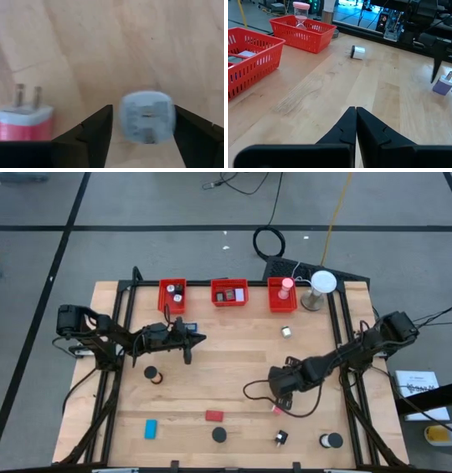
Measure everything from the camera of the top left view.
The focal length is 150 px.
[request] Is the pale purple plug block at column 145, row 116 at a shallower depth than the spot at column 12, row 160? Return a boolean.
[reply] false
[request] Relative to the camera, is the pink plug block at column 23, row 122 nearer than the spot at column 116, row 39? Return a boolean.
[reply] true
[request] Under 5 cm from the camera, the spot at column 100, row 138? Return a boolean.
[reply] false
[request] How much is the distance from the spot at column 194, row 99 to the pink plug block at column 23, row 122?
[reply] about 122 mm
